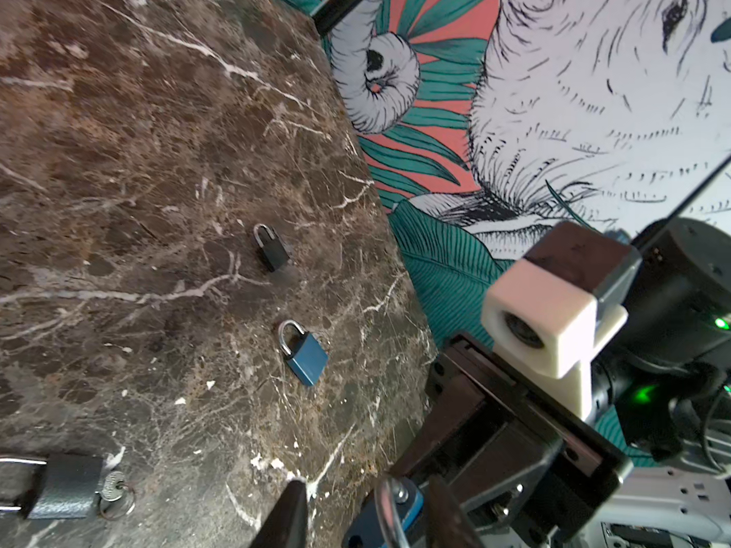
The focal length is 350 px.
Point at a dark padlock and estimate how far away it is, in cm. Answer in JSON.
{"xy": [273, 251], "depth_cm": 38.8}
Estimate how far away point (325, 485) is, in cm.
37.5
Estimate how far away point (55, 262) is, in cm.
23.5
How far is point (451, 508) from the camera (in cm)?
7.9
